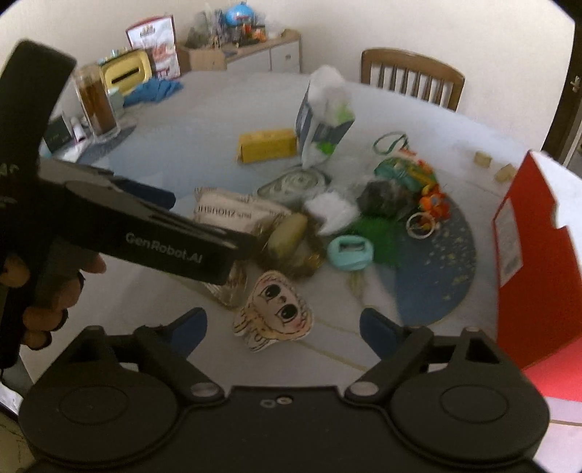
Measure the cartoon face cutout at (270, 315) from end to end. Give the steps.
Physical size ≈ 4.5 cm
Opposite edges: (250, 295), (294, 339)
Apparent size = √((294 - 250)² + (339 - 295)²) = 62 px
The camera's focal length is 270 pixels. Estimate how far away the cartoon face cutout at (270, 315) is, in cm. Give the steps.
Distance = focal length × physical size / apparent size = 270 × 4.5 / 62 = 19.6 cm
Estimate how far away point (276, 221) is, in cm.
25.0
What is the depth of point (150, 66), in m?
0.624
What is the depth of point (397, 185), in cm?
24.7
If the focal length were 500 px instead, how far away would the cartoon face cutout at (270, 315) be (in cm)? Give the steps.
Distance = focal length × physical size / apparent size = 500 × 4.5 / 62 = 36.3 cm
